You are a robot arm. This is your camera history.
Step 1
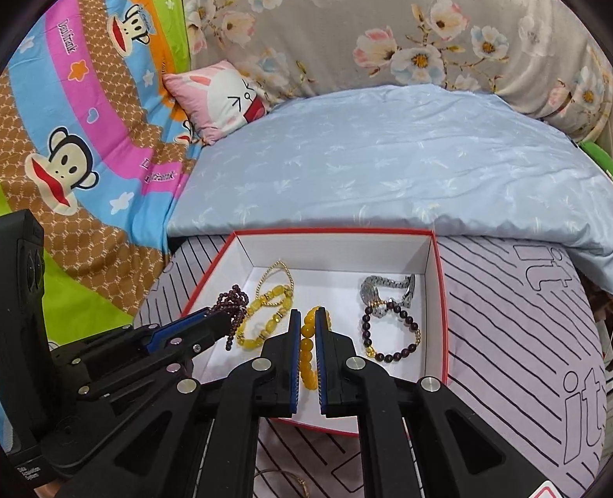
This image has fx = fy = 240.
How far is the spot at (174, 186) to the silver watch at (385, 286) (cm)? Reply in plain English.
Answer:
Looks like 48.5 cm.
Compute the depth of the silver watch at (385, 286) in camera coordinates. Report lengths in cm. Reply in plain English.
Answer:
About 25.3 cm.
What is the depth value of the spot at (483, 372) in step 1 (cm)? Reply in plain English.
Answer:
Maybe 15.5 cm.
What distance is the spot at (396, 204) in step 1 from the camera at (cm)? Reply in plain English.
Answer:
Close to 29.7 cm.
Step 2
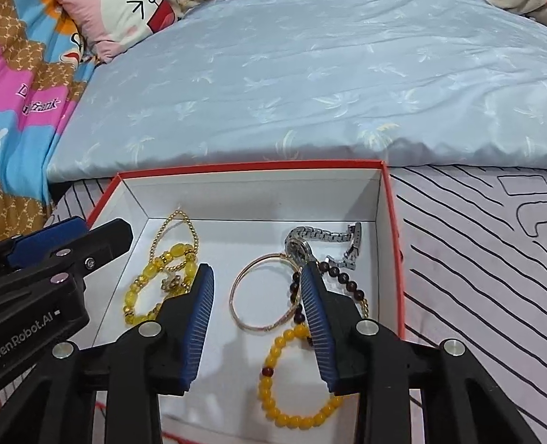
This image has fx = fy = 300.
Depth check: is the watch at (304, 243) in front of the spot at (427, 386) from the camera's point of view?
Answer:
nope
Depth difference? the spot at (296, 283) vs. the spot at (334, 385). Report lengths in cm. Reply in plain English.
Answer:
The spot at (296, 283) is farther by 14.9 cm.
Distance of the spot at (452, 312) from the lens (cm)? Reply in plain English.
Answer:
The camera is 17.7 cm from the spot at (452, 312).
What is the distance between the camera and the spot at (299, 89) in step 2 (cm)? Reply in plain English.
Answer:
33.3 cm, roughly.
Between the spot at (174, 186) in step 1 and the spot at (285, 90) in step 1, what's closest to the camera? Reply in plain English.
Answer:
The spot at (174, 186) in step 1 is nearer.
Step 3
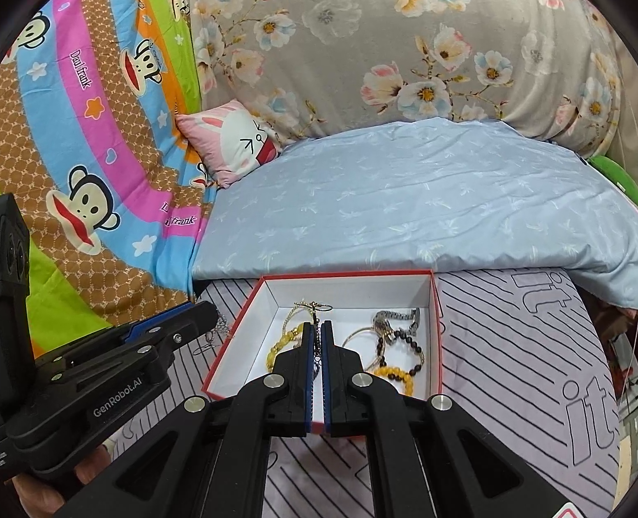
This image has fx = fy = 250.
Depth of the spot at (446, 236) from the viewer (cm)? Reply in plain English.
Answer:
35.8 cm or so.
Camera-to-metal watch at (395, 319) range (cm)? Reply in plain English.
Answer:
Depth: 31.1 cm.
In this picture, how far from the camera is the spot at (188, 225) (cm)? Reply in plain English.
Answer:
About 57.0 cm.
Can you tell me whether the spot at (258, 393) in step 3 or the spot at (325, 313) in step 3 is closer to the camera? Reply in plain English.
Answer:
I'd say the spot at (258, 393) in step 3.
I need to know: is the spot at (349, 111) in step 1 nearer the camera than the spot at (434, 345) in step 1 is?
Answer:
nope
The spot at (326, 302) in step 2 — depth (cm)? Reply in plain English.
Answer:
Somewhere near 9.5 cm.
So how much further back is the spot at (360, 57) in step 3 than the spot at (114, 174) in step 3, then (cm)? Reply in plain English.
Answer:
Depth difference is 27.8 cm.
